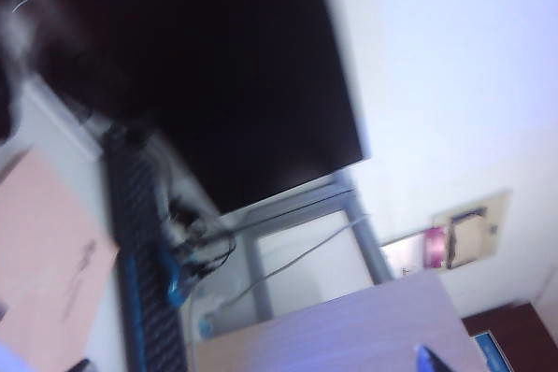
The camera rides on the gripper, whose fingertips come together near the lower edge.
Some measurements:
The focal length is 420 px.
TCP lateral offset to the book @ (42, 268) ... left: 22 cm
fingertips to the book @ (42, 268) along approach axis ... 24 cm
